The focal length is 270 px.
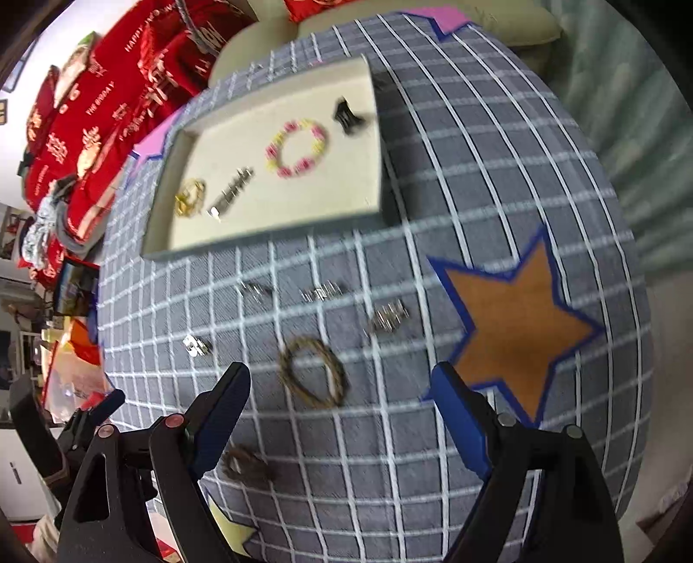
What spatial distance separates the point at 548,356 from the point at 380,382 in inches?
5.12

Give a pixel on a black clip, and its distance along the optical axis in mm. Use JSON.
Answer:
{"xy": [348, 116], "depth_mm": 208}

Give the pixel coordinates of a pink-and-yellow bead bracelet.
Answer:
(297,148)

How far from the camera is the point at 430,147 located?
0.648 feet

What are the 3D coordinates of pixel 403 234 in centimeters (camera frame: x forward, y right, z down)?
(19.5, 4.8, -4.6)

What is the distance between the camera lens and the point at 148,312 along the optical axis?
0.950 feet

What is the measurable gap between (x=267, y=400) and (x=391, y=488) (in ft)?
0.425

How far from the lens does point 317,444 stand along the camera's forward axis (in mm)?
195

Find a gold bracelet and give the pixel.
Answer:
[190, 198]

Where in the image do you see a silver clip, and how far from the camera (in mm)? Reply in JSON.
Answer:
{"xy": [231, 194], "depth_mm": 253}

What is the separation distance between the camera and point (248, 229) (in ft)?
0.793

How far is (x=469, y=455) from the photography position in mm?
66

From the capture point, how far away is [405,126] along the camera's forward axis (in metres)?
0.208

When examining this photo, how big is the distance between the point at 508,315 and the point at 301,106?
29.8cm

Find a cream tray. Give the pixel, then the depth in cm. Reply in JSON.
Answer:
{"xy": [269, 229], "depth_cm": 19.6}

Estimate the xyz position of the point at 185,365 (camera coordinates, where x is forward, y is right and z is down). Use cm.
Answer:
(25.3, -17.0, 7.6)

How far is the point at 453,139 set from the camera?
0.192 m

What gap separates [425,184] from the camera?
0.639 feet

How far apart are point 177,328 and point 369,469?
24.6 cm

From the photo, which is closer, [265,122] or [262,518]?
[262,518]

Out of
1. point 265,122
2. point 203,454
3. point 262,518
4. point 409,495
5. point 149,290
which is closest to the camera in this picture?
point 203,454

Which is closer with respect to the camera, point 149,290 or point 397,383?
point 397,383

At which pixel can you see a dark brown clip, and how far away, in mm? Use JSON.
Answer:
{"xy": [247, 466], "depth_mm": 211}
